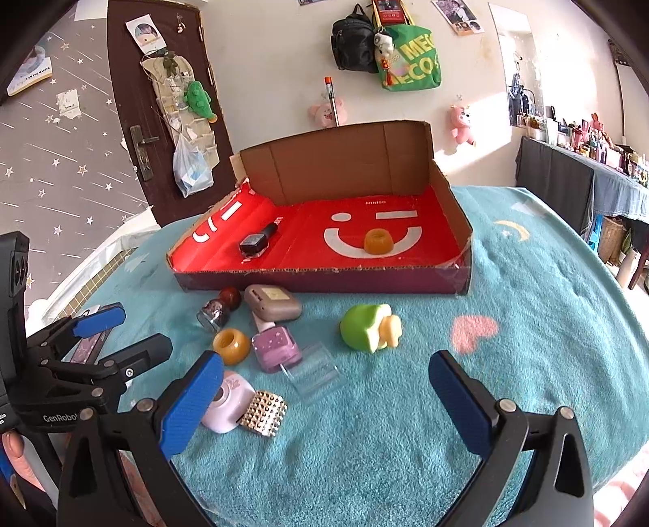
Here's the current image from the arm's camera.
**Question:** Estimate the depth separation of the point at [329, 178] relative to the pink nail-polish bottle seen at [276, 345].
a: 23 centimeters
b: 15 centimeters
c: 6 centimeters
d: 9 centimeters
**Answer:** a

**Question:** Estimate the depth separation of the point at [213, 229] relative to the point at [320, 401].
a: 35 centimeters
b: 7 centimeters
c: 21 centimeters
d: 12 centimeters
**Answer:** c

**Question:** Estimate the depth separation of the point at [304, 158] relative to the point at [501, 256].
a: 17 centimeters
b: 33 centimeters
**Answer:** a

**Question:** Estimate the depth separation of the point at [394, 101] relative to the point at [361, 173].
a: 126 centimeters
b: 65 centimeters
c: 33 centimeters
**Answer:** b

